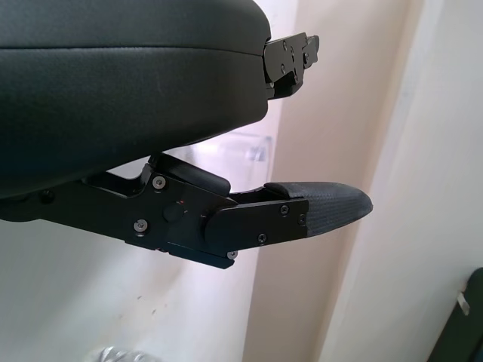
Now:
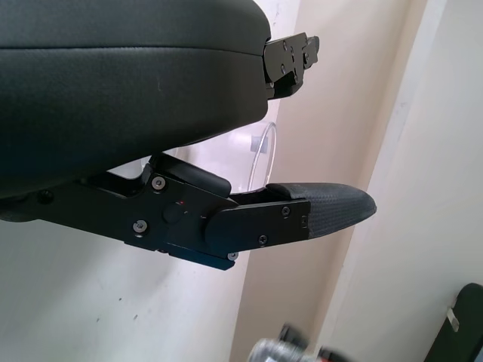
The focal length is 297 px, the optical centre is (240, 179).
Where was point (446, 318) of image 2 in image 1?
[456, 302]
